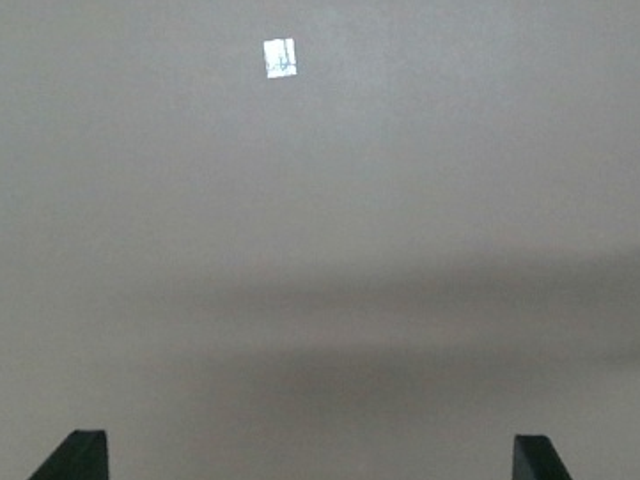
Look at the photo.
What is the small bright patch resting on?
It is on a plain, greyish surface.

Q: Based on the wrist camera image, which vertical direction must the end effector shift to point directly at the small white tag seen at (x=280, y=59)?
up

How far forward, along the gripper's axis, is the small white tag seen at (x=280, y=59) from the tips of the jaws? Measure in centimeters.
roughly 39.6 cm

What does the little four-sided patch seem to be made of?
Perhaps shiny paper, foil or plastic

If I wanted my jaws lined up with the small white tag seen at (x=280, y=59), how far would I slide sideways? Measure in centimeters.
left 5.1 cm

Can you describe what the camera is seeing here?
The view is mostly a plain grey-brown surface with soft, blurry shadows across its lower half. A small, bright white four-sided patch with some darker marks sits near the top. Two dark gripper fingers poke in at the bottom edge, one on the left and one on the right.

